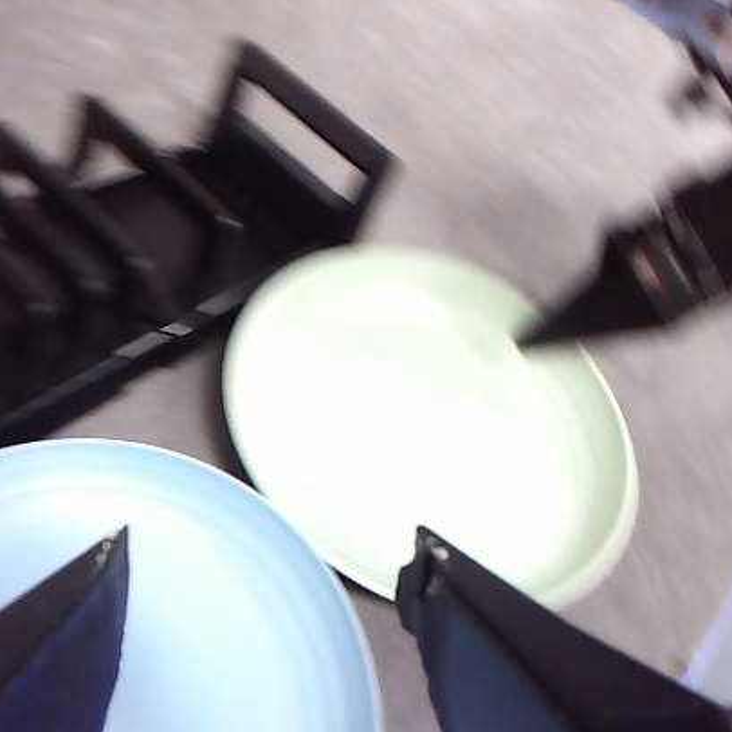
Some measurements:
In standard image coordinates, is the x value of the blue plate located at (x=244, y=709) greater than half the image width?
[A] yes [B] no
B

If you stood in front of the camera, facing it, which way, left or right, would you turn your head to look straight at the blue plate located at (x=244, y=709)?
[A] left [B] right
B

